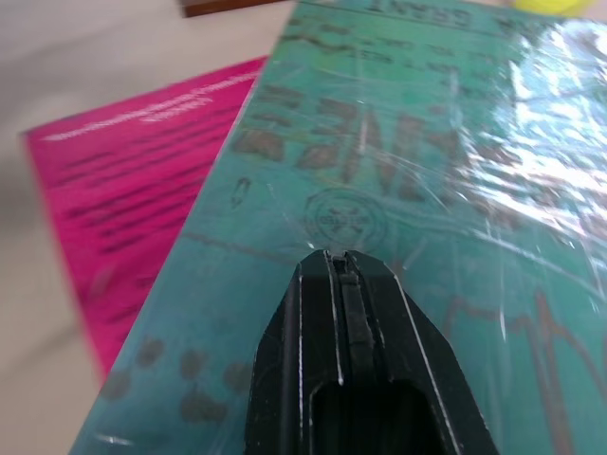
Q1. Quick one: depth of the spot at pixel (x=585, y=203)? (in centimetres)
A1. 12.0 centimetres

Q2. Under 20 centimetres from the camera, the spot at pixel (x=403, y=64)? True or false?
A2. true

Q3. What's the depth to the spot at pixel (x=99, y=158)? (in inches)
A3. 5.7 inches

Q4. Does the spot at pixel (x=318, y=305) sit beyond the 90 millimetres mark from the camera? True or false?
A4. false

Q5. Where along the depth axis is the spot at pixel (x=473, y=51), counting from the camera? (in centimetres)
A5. 16.0 centimetres

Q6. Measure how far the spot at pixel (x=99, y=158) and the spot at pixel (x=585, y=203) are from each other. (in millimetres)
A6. 173 millimetres

